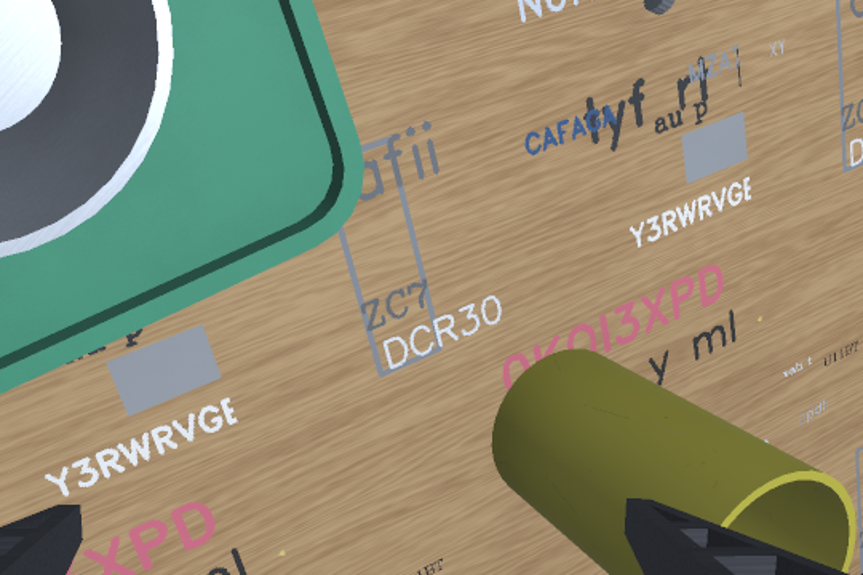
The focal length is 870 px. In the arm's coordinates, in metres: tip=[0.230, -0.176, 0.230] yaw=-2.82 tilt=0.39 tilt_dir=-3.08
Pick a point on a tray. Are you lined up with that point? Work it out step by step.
Tray: pixel (159, 245)
Going straight down, the gripper lands at: (188, 296)
Error right in the image ≈ -0.006 m
Error up in the image ≈ 0.015 m
Image right, in the arm's axes = (cos(yaw), sin(yaw)) = (cos(-2.82), sin(-2.82)) = (-0.949, -0.316)
Image up, in the arm's axes = (-sin(yaw), cos(yaw)) = (0.316, -0.949)
Move = error right × image right + error up × image up = -0.006 × (-0.949, -0.316) + 0.015 × (0.316, -0.949) = (0.010, -0.012) m
Target = tip + move = (0.230, -0.176) + (0.010, -0.012) = (0.240, -0.188) m
Distance to move = √(0.010² + (-0.012)²) = 0.016 m
Lined up (within 0.02 m)? 0.016 < 0.02, so yes
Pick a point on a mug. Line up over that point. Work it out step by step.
Mug: pixel (657, 449)
Going straight down, the gripper lands at: (188, 296)
Error right in the image ≈ 0.138 m
Error up in the image ≈ -0.051 m
Image right, in the arm's axes = (cos(yaw), sin(yaw)) = (cos(-2.82), sin(-2.82)) = (-0.949, -0.316)
Image up, in the arm's axes = (-sin(yaw), cos(yaw)) = (0.316, -0.949)
Move = error right × image right + error up × image up = 0.138 × (-0.949, -0.316) + (-0.051) × (0.316, -0.949) = (-0.147, 0.005) m
Target = tip + move = (0.230, -0.176) + (-0.147, 0.005) = (0.083, -0.171) m
Distance to move = √((-0.147)² + 0.005²) = 0.147 m
Lined up before the move (within 0.02 m)? 0.147 ≥ 0.02, so no
